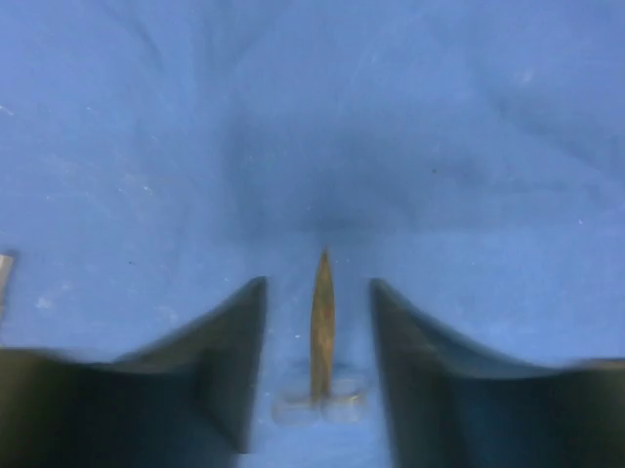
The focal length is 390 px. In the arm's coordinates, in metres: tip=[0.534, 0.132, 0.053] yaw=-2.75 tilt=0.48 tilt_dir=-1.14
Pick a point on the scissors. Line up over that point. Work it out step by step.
Scissors: pixel (321, 322)
Going straight down, the gripper lands at: (318, 251)
Error right in the image ≈ 0.002 m
Error up in the image ≈ -0.041 m
Image right, in the arm's axes = (cos(yaw), sin(yaw)) = (cos(-2.75), sin(-2.75)) = (-0.924, -0.382)
Image up, in the arm's axes = (-sin(yaw), cos(yaw)) = (0.382, -0.924)
Move = error right × image right + error up × image up = 0.002 × (-0.924, -0.382) + (-0.041) × (0.382, -0.924) = (-0.018, 0.037) m
New position = tip + move = (0.534, 0.132) + (-0.018, 0.037) = (0.516, 0.169) m
Distance to move = √((-0.018)² + 0.037²) = 0.041 m
Lined up before moving (within 0.02 m)? 0.041 ≥ 0.02, so no
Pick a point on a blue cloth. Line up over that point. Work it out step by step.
Blue cloth: pixel (439, 146)
Going straight down, the gripper lands at: (318, 251)
Error right in the image ≈ 0.050 m
Error up in the image ≈ 0.048 m
Image right, in the arm's axes = (cos(yaw), sin(yaw)) = (cos(-2.75), sin(-2.75)) = (-0.924, -0.382)
Image up, in the arm's axes = (-sin(yaw), cos(yaw)) = (0.382, -0.924)
Move = error right × image right + error up × image up = 0.050 × (-0.924, -0.382) + 0.048 × (0.382, -0.924) = (-0.028, -0.063) m
New position = tip + move = (0.534, 0.132) + (-0.028, -0.063) = (0.506, 0.069) m
Distance to move = √((-0.028)² + (-0.063)²) = 0.069 m
Lined up before moving (within 0.02 m)? 0.069 ≥ 0.02, so no
